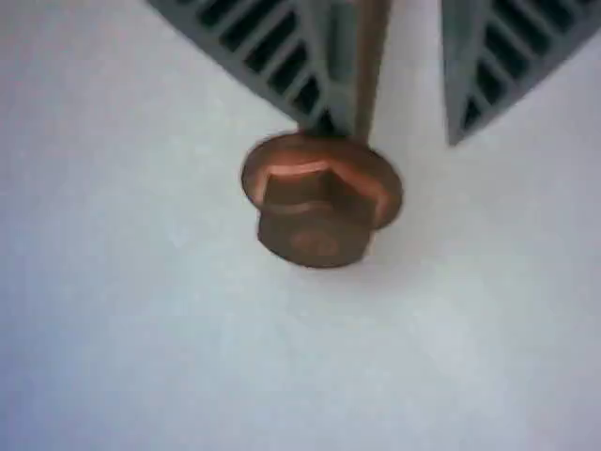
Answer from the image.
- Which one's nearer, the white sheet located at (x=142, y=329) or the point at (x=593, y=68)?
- the point at (x=593, y=68)
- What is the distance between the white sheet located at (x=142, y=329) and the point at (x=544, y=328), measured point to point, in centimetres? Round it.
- 15 cm
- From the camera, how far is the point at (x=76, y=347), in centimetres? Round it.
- 16 cm
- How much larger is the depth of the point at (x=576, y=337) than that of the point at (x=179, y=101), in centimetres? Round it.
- 5 cm
